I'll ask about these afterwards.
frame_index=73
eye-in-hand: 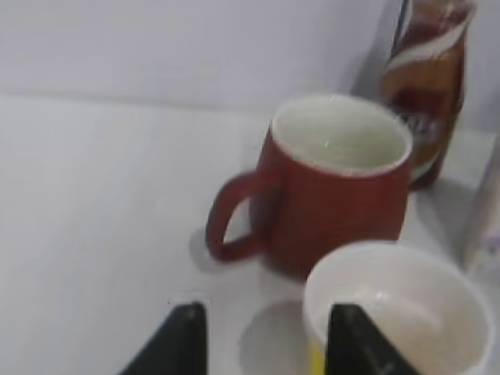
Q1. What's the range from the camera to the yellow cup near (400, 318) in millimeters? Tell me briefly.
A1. 271mm from the camera.

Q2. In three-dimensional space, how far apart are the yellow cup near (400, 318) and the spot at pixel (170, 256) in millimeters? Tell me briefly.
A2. Somewhere around 146mm.

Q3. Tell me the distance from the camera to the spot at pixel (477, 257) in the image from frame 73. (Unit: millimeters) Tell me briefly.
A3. About 365mm.

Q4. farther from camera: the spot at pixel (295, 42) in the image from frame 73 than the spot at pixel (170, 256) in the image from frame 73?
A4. Yes.

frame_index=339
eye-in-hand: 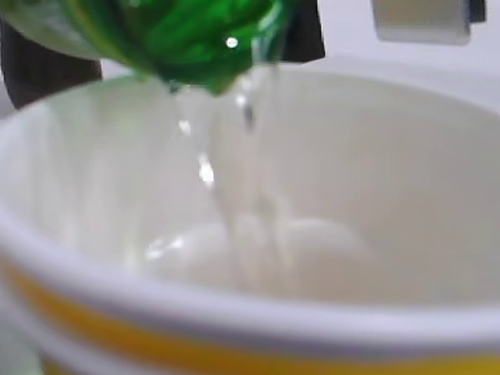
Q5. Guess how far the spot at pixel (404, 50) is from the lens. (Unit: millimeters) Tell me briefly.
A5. Close to 494mm.

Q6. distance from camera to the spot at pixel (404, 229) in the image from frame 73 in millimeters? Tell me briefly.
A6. Estimated at 405mm.

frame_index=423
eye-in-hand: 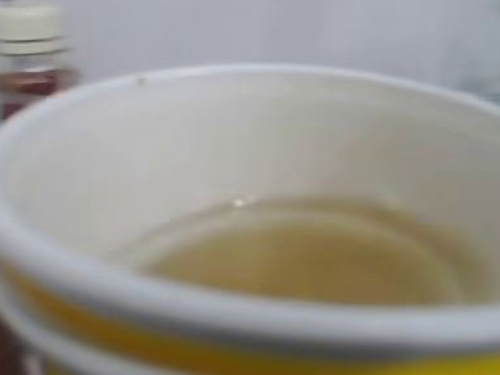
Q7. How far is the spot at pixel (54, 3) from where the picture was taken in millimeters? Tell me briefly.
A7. Maybe 347mm.

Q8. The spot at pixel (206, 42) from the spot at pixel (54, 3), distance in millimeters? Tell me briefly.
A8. About 90mm, straight-line.

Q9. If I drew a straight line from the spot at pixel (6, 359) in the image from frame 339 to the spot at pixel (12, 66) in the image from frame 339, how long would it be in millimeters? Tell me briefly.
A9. Looks like 230mm.

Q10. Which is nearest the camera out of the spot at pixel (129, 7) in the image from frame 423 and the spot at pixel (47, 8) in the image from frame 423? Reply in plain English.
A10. Looks like the spot at pixel (47, 8) in the image from frame 423.

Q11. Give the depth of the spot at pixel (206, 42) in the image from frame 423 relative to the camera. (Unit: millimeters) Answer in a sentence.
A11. The depth is 385mm.

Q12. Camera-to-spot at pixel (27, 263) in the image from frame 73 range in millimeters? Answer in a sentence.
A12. The camera is 351mm from the spot at pixel (27, 263) in the image from frame 73.

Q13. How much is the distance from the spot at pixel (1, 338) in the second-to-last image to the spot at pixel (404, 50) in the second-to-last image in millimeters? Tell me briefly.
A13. About 375mm.

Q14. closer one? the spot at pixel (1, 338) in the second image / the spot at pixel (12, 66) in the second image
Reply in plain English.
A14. The spot at pixel (1, 338) in the second image, I think.

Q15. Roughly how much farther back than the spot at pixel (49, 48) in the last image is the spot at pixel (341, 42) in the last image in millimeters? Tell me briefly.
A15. Around 141mm, I think.

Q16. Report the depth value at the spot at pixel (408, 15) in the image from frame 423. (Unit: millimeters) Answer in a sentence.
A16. I'd estimate 427mm.

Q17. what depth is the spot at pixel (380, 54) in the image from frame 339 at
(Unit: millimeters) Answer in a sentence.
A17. That's 486mm.

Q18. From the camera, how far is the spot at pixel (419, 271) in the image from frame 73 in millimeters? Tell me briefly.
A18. Depth: 272mm.

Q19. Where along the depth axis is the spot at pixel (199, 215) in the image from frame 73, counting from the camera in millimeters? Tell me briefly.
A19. 398mm, roughly.

